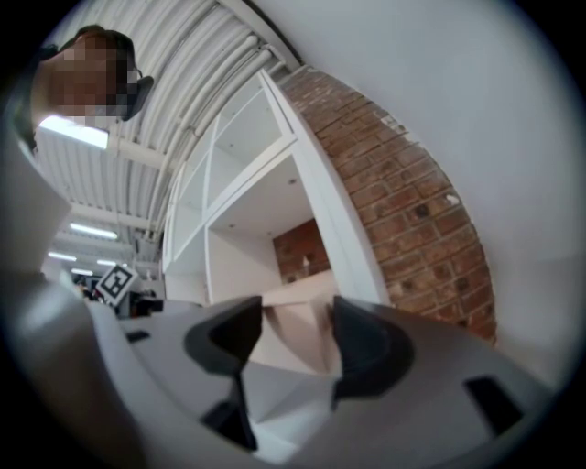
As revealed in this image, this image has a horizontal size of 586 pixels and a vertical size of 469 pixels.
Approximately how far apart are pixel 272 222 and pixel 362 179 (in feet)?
1.046

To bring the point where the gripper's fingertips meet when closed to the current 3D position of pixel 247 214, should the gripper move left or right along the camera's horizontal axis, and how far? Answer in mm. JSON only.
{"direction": "left", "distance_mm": 97}

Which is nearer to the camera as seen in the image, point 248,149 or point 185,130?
point 248,149

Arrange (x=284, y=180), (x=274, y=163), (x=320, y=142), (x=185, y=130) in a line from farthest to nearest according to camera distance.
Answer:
(x=185, y=130), (x=320, y=142), (x=284, y=180), (x=274, y=163)

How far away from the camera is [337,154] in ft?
1.555

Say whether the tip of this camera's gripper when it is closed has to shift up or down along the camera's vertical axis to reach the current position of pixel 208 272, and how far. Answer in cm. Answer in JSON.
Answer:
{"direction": "down", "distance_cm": 3.2}

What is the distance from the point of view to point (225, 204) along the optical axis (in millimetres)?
250

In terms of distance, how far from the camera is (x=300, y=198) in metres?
0.280

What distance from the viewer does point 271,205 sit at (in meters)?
0.279

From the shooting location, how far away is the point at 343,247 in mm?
115

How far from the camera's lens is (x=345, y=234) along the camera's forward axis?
0.116 m

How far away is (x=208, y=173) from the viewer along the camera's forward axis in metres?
0.348

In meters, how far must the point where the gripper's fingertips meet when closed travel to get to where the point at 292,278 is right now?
0.409

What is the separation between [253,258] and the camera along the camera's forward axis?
36.6cm

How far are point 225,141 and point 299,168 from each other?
0.427 m

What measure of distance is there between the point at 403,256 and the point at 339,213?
0.329m

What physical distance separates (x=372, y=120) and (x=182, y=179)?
995 mm

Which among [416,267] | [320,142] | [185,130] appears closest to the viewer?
[416,267]

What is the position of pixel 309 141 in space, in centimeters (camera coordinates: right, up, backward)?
(1.7, 11.3, -15.6)

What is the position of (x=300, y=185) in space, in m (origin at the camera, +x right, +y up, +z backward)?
(0.009, 0.083, -0.239)

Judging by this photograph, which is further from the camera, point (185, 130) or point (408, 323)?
point (185, 130)

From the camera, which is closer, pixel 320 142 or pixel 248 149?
pixel 248 149

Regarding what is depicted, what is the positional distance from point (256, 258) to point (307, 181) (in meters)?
0.291

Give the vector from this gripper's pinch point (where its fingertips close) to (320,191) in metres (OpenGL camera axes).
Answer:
(0.032, 0.094, -0.030)

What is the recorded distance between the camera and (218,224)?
0.949 feet

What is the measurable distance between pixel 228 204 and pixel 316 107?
720 millimetres

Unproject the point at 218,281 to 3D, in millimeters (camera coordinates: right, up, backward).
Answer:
(-162, -105, -258)
